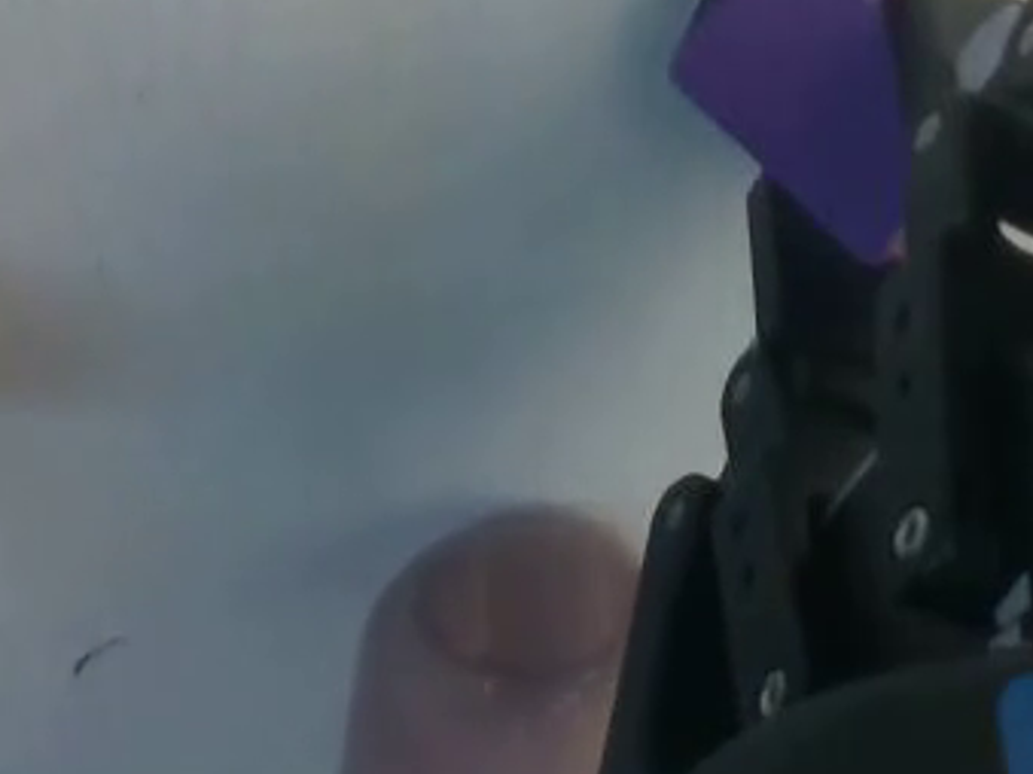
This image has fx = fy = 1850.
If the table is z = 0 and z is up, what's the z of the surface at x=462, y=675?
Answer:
Around 3.7 cm.
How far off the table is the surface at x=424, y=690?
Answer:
Around 4.1 cm.
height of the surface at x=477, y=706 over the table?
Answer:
Around 4.7 cm.
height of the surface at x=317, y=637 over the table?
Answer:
Around 0.0 cm.
